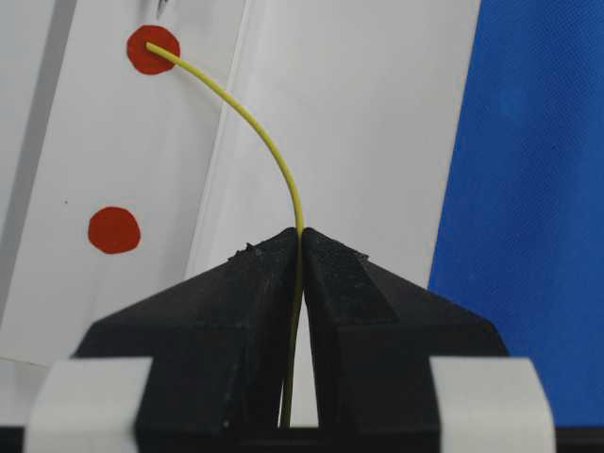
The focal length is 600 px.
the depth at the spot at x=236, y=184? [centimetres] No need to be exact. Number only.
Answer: 22
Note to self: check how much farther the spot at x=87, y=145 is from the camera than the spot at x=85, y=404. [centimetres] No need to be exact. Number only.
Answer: 13
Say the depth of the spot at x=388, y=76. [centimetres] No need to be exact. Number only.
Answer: 23
